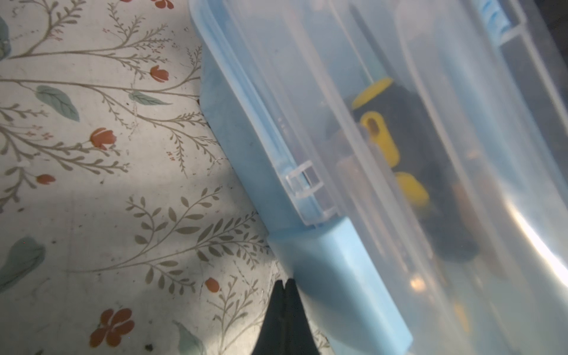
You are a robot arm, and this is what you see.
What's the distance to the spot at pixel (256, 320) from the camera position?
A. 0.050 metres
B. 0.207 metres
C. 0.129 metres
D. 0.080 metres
C.
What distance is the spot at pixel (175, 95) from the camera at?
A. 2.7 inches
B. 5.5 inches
B.
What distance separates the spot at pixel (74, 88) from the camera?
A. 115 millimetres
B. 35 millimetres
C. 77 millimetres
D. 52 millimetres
A.
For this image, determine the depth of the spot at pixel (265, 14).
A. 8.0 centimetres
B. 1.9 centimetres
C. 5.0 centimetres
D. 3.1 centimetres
A.
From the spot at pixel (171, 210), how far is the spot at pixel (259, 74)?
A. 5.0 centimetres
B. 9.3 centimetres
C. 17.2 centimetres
B.
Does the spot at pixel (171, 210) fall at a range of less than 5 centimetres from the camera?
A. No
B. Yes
A.
